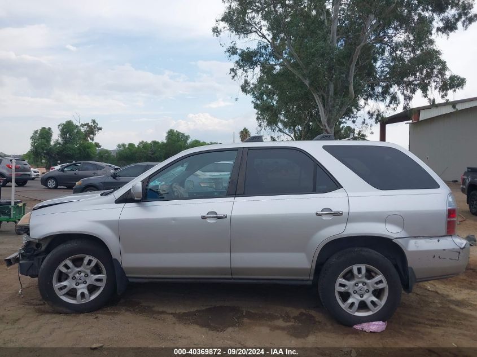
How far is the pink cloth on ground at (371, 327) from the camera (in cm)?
429.3
